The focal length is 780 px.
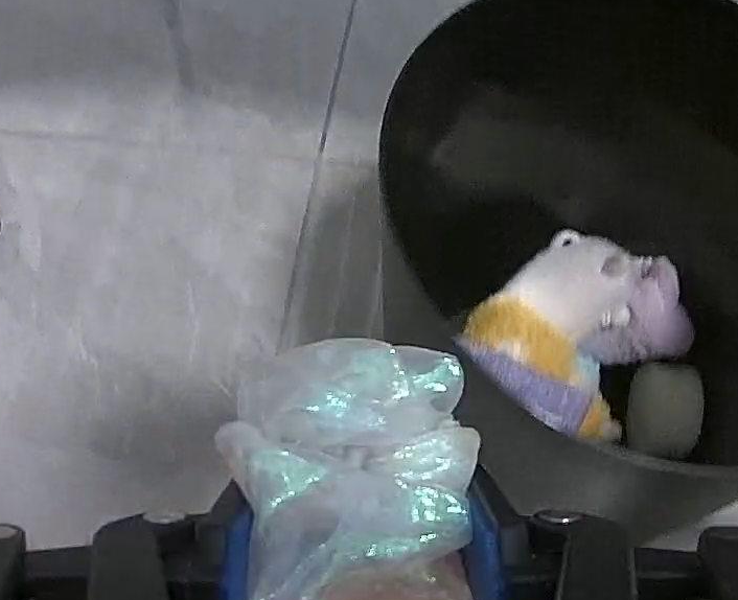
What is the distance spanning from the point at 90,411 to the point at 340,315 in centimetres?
18.3

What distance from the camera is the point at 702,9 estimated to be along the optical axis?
305mm

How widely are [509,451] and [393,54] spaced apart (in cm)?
47.6

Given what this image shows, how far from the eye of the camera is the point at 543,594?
9.9 cm

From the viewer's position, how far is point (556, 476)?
0.786 feet

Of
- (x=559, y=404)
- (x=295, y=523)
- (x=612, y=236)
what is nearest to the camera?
(x=295, y=523)

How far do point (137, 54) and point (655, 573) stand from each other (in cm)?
65.5

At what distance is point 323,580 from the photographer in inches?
4.70

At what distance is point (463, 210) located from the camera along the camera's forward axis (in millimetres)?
415

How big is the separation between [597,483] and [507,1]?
189 mm

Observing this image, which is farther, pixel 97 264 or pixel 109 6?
pixel 109 6

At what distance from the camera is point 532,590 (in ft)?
0.326

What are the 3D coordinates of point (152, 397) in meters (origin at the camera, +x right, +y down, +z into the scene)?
(-0.144, 0.065, 0.504)

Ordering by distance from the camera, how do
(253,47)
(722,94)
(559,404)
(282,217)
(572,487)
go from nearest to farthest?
(572,487), (722,94), (559,404), (282,217), (253,47)

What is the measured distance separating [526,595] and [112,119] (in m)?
0.597

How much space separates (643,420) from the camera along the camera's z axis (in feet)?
1.432

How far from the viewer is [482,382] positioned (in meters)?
0.222

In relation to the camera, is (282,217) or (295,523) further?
(282,217)

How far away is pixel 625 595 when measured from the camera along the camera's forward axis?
0.081 m

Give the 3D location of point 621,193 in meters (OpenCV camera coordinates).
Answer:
(0.147, -0.061, 0.435)

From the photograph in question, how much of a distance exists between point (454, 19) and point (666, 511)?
0.640ft

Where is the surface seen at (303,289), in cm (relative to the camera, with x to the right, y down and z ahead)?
(-4.5, -0.8, 54.2)

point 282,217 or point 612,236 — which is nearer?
point 612,236
